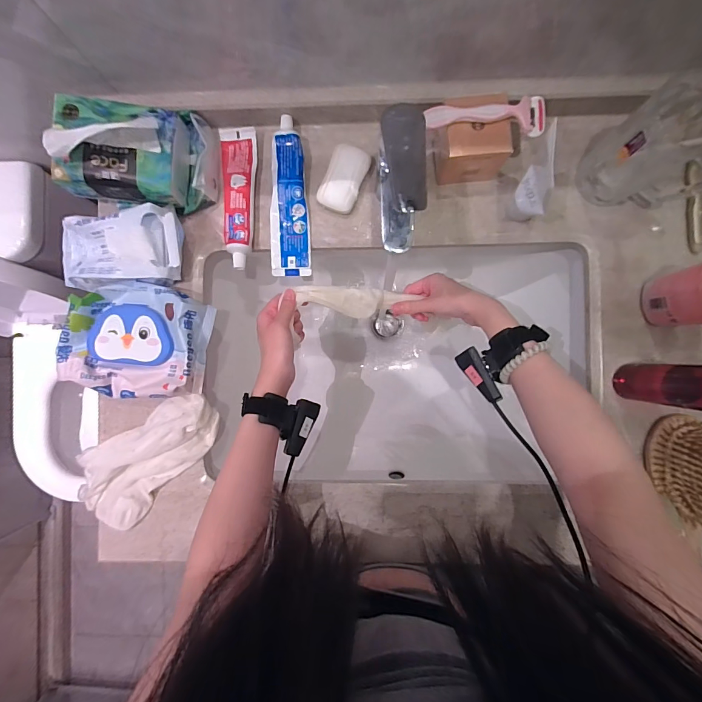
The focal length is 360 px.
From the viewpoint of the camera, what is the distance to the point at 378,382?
0.638 meters

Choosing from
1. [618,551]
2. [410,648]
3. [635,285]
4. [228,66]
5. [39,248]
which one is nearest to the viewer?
[618,551]

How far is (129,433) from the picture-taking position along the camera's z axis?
1.523ft

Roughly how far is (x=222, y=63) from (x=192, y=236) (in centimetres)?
19.6

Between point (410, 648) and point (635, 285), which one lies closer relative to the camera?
point (410, 648)

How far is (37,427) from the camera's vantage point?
1011 mm

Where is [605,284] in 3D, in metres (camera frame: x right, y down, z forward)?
(0.330, -0.087, 0.471)

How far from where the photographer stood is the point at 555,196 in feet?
1.528

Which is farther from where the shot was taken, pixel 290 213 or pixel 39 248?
pixel 39 248

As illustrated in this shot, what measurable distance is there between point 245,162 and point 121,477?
1.450 feet

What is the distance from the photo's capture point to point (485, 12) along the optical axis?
342 millimetres

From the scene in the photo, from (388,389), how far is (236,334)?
0.886ft

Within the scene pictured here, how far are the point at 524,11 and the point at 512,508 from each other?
54.1cm

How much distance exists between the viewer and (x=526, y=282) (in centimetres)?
57.5

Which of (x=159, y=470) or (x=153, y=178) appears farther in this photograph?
(x=159, y=470)

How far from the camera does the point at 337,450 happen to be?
57.6cm

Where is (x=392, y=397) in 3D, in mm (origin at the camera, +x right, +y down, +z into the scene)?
(72, 80, 624)

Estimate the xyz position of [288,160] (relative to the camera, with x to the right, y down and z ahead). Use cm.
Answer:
(-7.8, -24.1, 45.7)

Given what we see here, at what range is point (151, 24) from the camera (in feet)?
1.181

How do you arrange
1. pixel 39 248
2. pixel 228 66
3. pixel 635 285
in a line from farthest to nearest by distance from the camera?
pixel 39 248
pixel 635 285
pixel 228 66

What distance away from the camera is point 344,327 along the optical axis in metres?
0.653

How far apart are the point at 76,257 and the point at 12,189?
265mm

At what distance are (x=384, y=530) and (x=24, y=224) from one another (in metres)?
0.731
